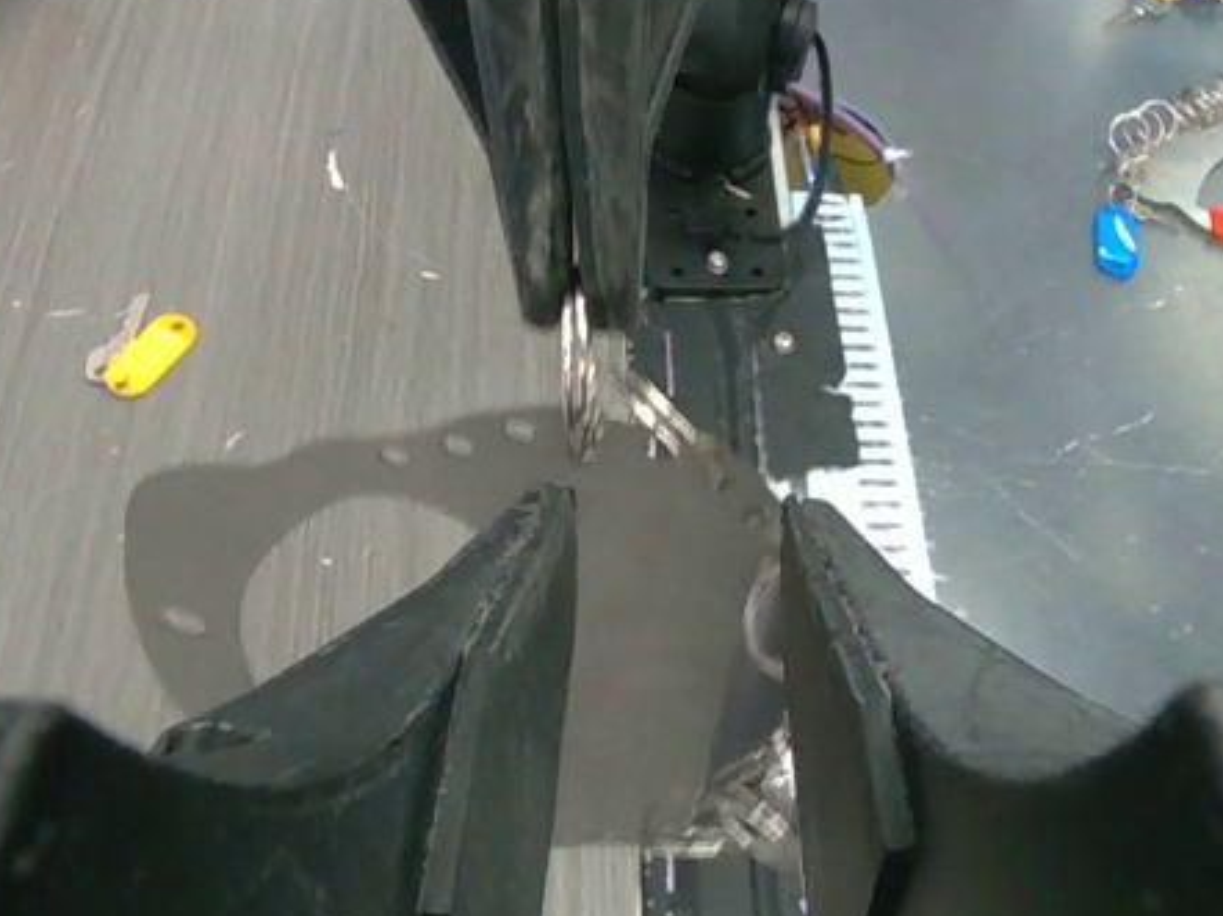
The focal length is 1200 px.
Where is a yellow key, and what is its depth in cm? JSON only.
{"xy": [142, 363], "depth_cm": 54.8}
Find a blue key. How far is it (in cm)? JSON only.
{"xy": [1119, 225], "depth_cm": 63.6}
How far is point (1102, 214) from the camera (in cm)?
64.3
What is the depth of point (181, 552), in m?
0.499
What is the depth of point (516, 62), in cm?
12.7
